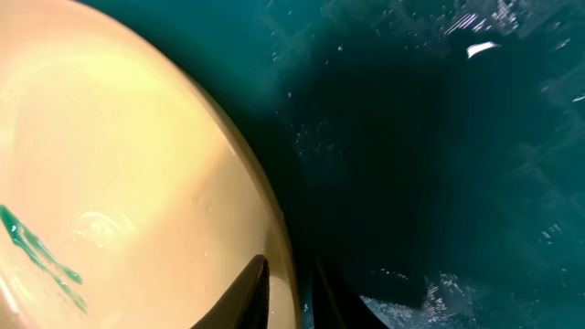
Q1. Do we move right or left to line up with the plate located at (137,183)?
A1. left

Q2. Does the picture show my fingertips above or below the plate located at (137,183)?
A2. below

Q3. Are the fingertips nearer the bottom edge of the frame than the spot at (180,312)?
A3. no

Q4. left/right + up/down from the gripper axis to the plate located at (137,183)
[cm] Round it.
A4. 5 to the left, 2 up

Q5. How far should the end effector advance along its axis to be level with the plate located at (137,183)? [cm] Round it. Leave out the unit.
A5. 2

